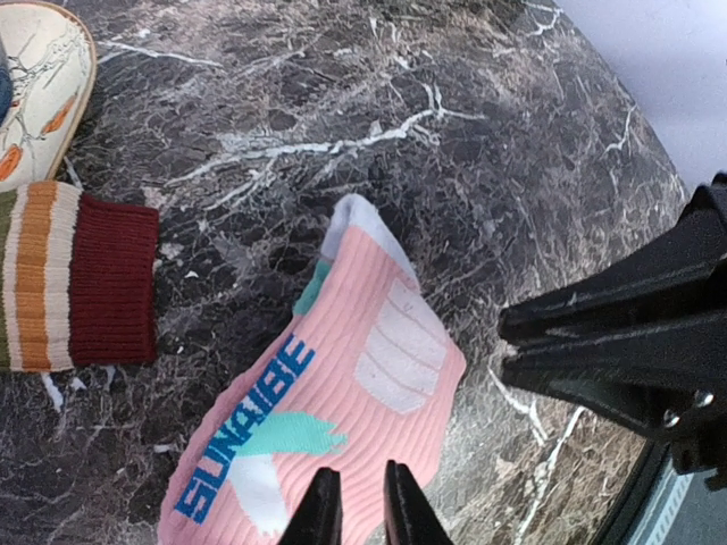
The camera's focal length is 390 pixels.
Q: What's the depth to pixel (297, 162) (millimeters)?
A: Roughly 207 millimeters.
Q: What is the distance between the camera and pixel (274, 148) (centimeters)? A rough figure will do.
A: About 20 centimeters.
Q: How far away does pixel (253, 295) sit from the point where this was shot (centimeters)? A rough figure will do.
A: The depth is 18 centimeters.
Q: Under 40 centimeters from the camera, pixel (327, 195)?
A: Yep
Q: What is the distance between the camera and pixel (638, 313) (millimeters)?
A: I'd say 94 millimeters.
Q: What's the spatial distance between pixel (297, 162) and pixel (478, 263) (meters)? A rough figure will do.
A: Around 0.12 meters, point to point.
